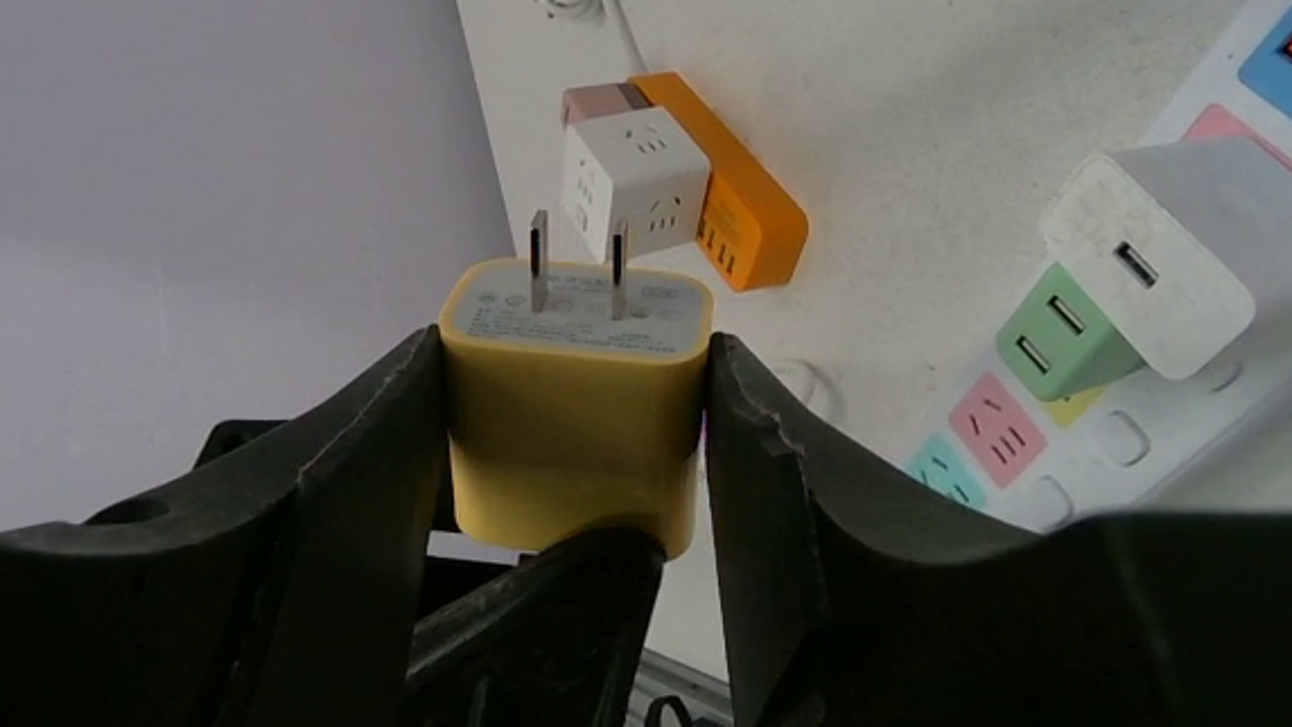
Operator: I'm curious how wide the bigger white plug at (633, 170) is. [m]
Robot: 0.084
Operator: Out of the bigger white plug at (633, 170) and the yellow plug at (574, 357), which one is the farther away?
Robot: bigger white plug
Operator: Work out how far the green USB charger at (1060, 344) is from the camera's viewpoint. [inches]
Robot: 9.8
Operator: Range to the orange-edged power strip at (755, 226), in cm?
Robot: 45.2
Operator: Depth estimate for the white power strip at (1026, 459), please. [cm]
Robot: 32.2
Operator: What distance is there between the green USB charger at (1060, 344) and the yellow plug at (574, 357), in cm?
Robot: 17.6
